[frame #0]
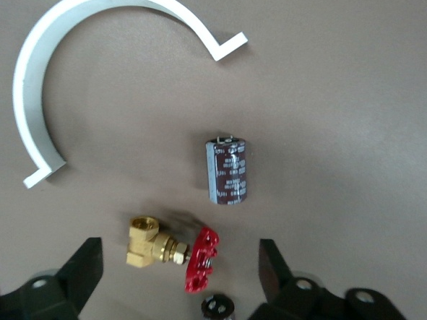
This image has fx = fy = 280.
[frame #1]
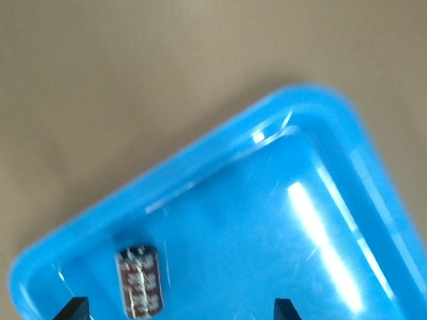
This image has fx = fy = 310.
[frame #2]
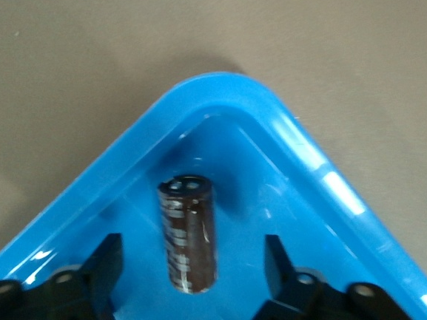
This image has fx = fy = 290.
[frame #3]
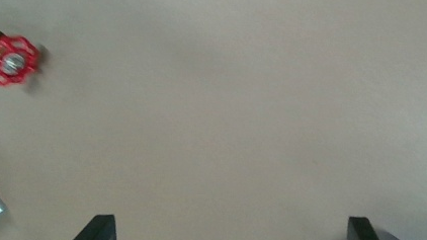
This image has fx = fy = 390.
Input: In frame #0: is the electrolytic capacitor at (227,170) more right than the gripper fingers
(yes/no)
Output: yes
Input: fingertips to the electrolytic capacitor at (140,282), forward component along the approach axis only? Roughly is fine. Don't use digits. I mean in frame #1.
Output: two inches
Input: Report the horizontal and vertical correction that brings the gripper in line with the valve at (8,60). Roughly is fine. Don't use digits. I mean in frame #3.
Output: left by nine inches, up by three inches
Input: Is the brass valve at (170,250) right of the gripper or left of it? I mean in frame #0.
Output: left
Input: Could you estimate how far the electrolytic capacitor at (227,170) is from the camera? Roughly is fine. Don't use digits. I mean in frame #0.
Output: eight inches
